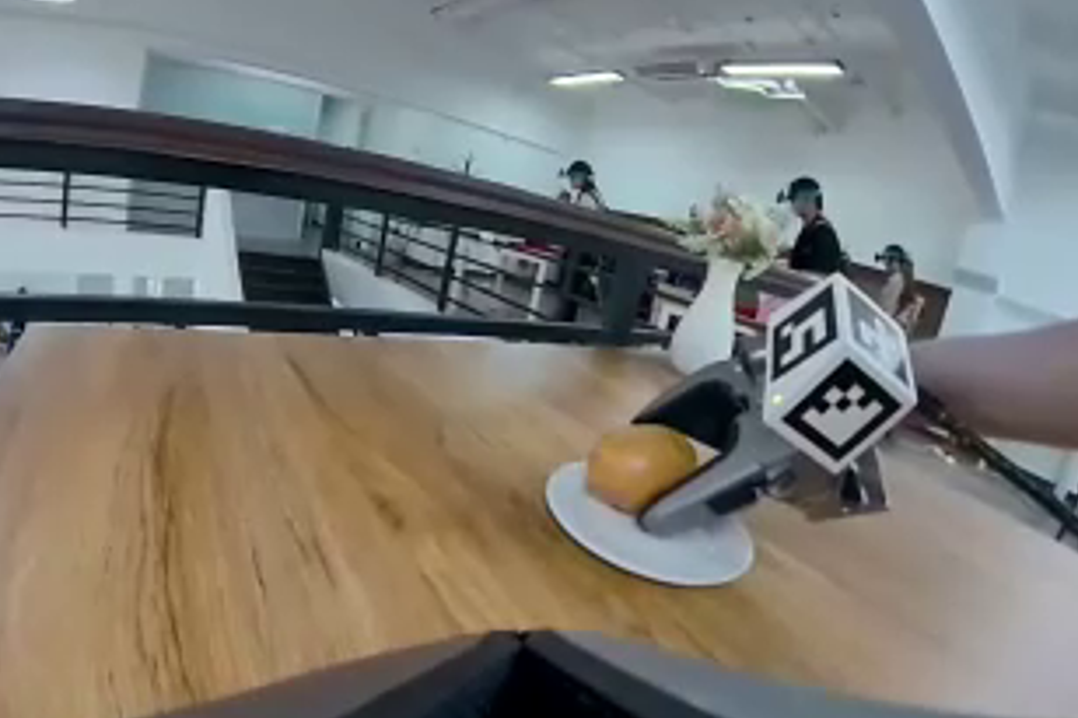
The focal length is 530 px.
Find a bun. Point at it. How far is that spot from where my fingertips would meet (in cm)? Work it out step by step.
Where the fingertips would meet: at (538, 604), depth ~ 11.0 cm
Bun: at (649, 467), depth ~ 34.5 cm
Ahead = object depth - fingertip depth = 34.5 - 11.0 = 23.5 cm
Right of the fingertips ~ 9.1 cm
Down from the fingertips ~ 1.8 cm
Distance = sqrt(ahead**2 + right**2 + down**2) = sqrt(23.5**2 + 9.1**2 + 1.8**2) = 25.3 cm
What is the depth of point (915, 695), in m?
0.227
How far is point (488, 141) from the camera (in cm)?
579.8
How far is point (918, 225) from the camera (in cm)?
383.3
